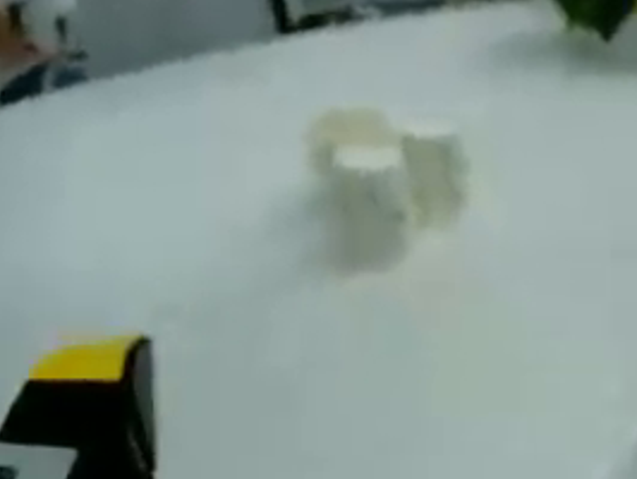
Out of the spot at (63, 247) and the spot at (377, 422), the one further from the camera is the spot at (63, 247).
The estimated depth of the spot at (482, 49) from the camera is 89.4 centimeters.
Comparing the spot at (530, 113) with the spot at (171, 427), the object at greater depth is the spot at (530, 113).
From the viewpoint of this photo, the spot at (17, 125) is 77.8 centimeters away.
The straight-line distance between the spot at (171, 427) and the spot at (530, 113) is 56.1 centimeters.
